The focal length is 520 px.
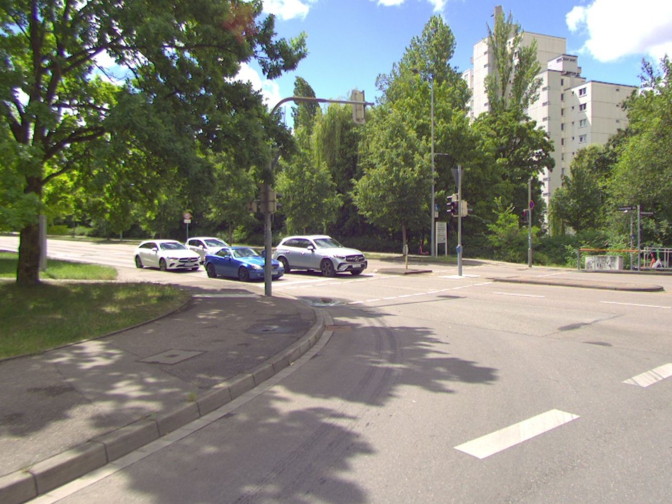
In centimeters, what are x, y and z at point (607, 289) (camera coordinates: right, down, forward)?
(791, 106, 1520)

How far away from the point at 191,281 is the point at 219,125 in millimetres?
8060

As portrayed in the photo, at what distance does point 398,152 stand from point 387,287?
15736 mm

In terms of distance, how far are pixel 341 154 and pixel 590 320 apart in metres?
33.1

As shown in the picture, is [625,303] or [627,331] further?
[625,303]

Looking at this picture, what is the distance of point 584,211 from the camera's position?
48801 millimetres

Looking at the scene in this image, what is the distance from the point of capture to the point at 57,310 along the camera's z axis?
29.4ft

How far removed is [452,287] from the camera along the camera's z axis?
16278 millimetres

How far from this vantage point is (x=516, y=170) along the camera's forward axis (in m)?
42.2

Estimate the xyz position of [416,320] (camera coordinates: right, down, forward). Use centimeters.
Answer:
(154, 126, 999)

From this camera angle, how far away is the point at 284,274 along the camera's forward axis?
2186cm

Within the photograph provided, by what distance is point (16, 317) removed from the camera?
8194 mm

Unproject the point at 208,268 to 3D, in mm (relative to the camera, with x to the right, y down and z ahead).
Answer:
(-5363, 639, 21597)

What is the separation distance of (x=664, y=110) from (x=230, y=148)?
1326 inches

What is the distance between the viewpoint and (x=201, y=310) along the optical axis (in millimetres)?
10169

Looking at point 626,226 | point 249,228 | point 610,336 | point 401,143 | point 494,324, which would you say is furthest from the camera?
point 249,228

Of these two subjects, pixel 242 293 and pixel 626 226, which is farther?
pixel 626 226

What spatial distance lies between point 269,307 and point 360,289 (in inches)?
225

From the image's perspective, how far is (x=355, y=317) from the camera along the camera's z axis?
1022 centimetres

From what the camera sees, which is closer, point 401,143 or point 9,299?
point 9,299

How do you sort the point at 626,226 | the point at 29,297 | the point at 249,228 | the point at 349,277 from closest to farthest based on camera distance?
the point at 29,297, the point at 349,277, the point at 626,226, the point at 249,228

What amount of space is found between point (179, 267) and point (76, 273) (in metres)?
5.81

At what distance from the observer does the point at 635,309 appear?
11.5 m
